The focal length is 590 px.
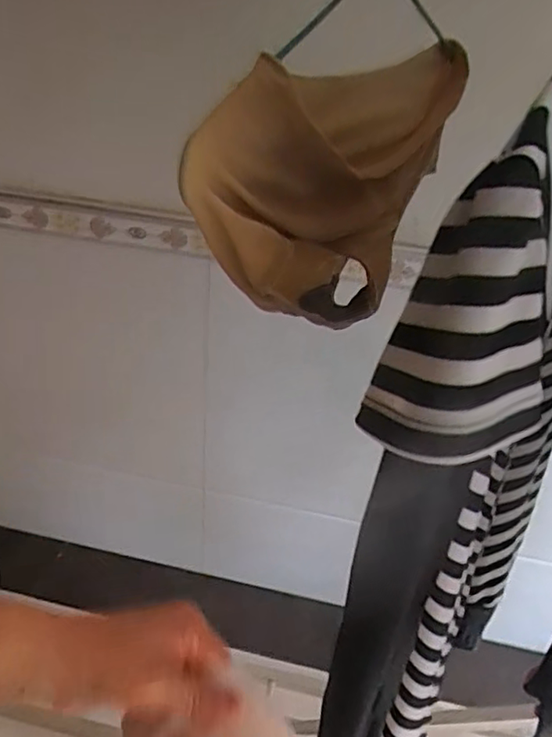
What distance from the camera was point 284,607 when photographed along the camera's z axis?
1.572 metres

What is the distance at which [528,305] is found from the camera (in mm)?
246

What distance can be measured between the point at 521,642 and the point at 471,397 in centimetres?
150.3

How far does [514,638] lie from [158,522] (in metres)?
1.025

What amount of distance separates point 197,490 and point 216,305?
564 mm

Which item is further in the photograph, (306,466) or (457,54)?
(306,466)

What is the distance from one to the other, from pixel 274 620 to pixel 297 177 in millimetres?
1465

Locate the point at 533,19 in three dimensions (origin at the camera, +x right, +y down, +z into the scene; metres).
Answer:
(0.225, -0.305, 0.514)

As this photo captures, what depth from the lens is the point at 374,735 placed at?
0.407 metres

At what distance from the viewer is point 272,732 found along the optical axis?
1.122ft

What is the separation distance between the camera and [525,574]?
57.21 inches

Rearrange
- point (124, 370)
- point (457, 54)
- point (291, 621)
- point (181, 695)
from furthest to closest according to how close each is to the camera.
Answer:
point (124, 370) → point (291, 621) → point (457, 54) → point (181, 695)

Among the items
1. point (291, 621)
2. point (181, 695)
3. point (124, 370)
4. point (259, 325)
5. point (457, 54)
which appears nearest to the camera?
point (181, 695)

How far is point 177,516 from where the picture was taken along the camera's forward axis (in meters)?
1.717

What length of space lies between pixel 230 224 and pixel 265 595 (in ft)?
4.899

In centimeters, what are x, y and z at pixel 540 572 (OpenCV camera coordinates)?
(64.5, 49.6, 143.5)

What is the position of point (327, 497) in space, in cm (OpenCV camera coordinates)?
(14.4, 35.6, 163.2)

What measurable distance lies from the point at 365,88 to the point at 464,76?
16.0 cm

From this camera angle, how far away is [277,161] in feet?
1.015

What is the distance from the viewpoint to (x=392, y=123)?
0.418 meters

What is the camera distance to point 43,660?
0.327 m

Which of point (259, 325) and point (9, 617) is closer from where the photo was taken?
point (9, 617)
